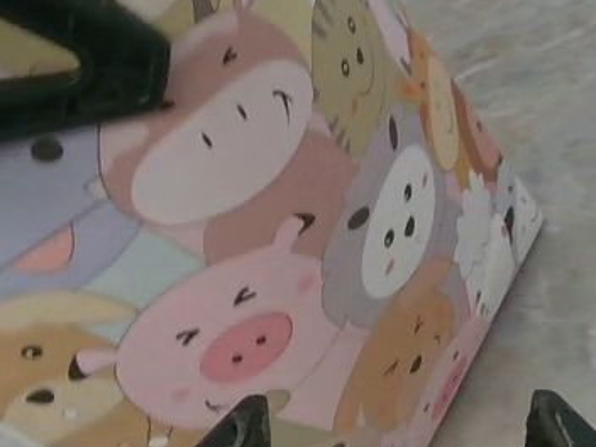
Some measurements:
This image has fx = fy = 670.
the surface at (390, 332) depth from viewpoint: 240mm
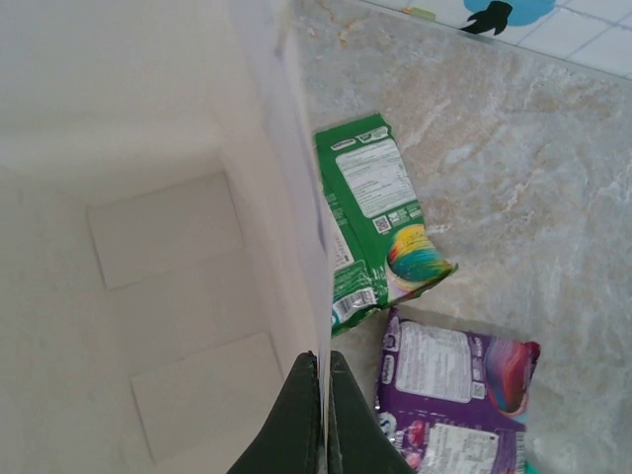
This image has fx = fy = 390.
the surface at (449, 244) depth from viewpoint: 355mm
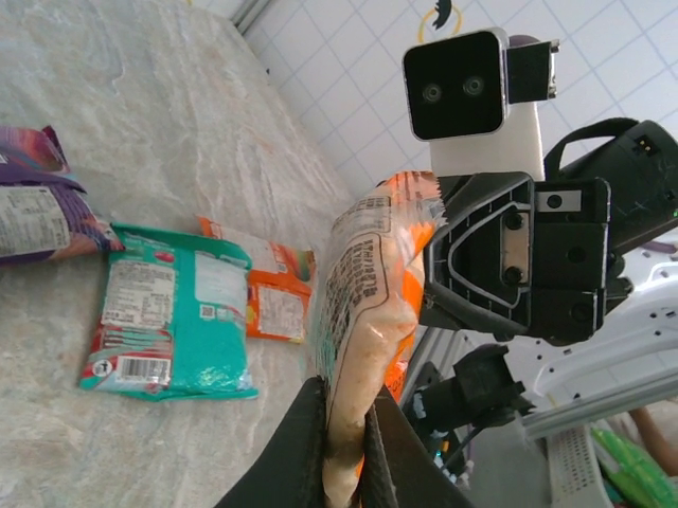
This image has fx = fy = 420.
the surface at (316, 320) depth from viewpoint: 96mm
